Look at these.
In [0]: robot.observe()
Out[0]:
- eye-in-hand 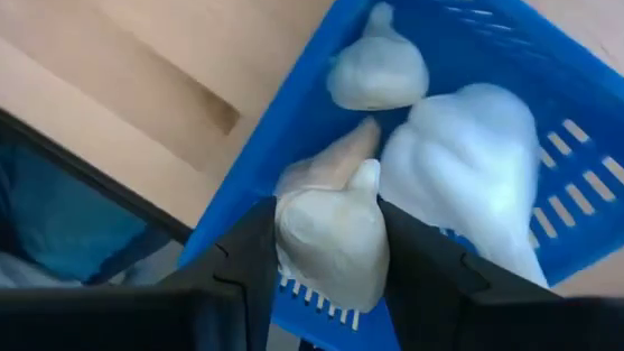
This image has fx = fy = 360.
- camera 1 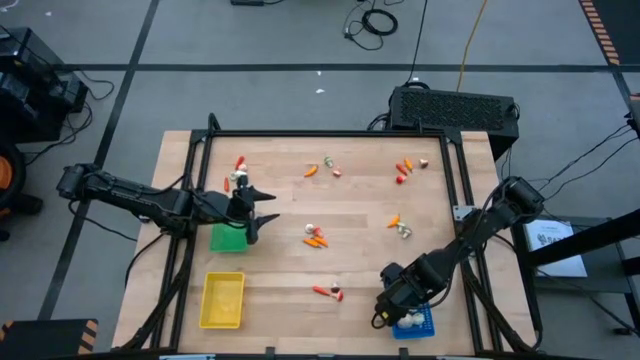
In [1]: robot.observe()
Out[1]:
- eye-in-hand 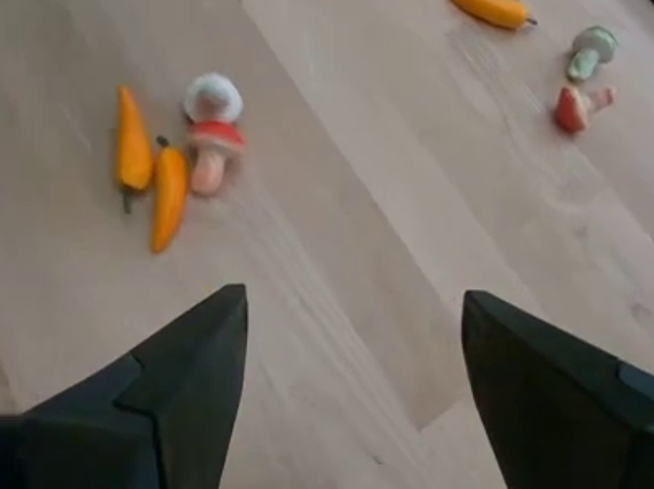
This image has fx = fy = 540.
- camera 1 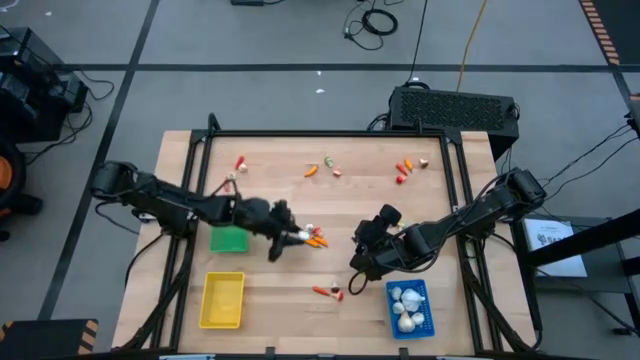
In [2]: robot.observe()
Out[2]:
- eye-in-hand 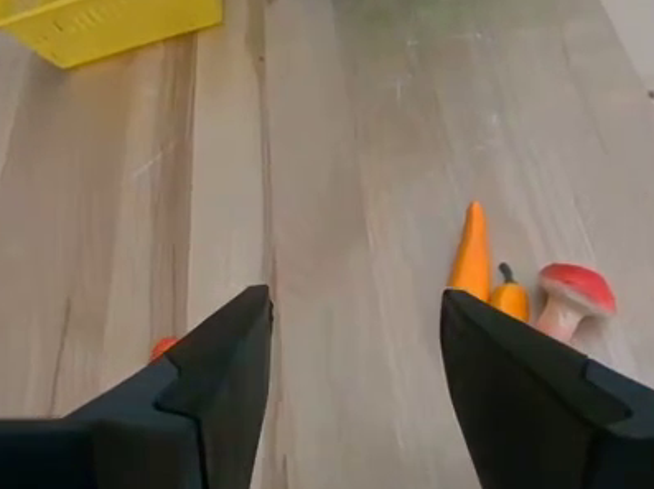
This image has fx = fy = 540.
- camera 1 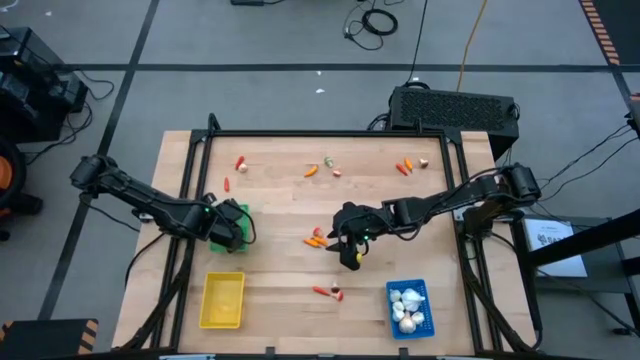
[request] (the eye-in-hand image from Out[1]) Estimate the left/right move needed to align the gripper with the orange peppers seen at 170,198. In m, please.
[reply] left by 0.077m
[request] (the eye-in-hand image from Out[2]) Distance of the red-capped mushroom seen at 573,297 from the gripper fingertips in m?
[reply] approximately 0.122m
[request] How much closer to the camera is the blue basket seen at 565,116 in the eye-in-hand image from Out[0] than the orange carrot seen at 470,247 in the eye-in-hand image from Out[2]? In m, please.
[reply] 0.095m
